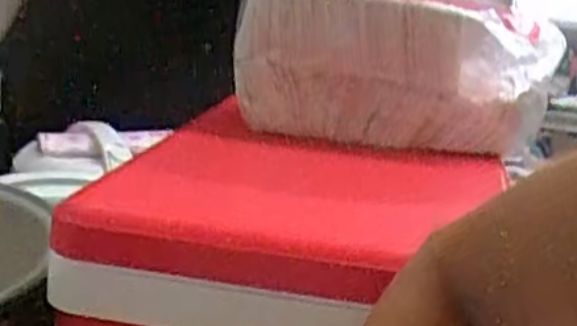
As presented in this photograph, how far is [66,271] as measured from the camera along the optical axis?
499 mm

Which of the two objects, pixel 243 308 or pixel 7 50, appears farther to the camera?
pixel 7 50

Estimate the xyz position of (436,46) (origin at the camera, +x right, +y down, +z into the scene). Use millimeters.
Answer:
(140, -109, 740)

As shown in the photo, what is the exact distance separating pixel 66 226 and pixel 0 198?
0.240 m

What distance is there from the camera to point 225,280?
480 millimetres

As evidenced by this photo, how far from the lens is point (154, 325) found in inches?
19.59

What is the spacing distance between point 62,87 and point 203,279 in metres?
0.674

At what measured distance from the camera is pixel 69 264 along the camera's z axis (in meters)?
0.497

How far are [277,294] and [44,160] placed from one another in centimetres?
79.3

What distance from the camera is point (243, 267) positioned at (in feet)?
1.566

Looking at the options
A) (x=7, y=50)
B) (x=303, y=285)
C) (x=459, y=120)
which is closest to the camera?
(x=303, y=285)

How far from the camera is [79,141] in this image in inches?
44.88

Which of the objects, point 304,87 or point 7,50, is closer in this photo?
point 304,87

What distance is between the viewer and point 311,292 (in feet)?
1.544

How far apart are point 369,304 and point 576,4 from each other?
1.869 feet

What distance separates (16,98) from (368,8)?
58.9 centimetres

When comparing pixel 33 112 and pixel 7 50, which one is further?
pixel 33 112

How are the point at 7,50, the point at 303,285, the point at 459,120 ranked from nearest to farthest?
the point at 303,285 < the point at 459,120 < the point at 7,50

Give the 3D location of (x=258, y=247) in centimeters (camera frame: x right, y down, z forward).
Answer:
(-1.8, 5.1, 47.5)

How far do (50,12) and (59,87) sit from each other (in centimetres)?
23.0

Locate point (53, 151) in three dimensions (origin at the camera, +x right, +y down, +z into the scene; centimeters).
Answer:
(-34.4, -1.7, 116.8)

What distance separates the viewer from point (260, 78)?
0.749 metres

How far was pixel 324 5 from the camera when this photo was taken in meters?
0.761
